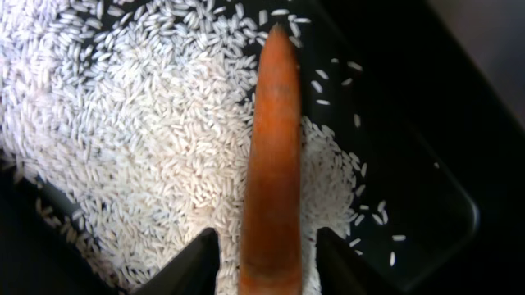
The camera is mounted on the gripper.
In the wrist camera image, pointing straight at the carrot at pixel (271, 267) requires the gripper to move down.
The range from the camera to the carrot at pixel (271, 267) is 0.11 meters.
